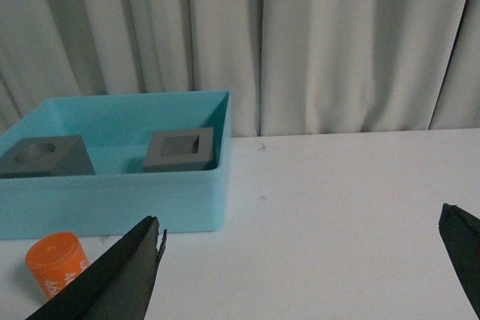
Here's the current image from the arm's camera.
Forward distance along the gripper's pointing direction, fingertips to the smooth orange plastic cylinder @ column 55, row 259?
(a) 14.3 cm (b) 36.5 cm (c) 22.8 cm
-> a
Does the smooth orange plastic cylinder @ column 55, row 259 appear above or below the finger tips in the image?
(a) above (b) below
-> b
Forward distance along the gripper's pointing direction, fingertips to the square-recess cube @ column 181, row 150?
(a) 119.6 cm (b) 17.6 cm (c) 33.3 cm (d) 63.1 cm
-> c
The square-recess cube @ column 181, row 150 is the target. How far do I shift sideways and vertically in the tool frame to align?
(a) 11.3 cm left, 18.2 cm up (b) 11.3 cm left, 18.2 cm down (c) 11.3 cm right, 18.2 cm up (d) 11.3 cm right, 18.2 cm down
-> b
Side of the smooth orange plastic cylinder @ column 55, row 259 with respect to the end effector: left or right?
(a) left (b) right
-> a
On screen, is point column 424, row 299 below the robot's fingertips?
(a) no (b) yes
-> b
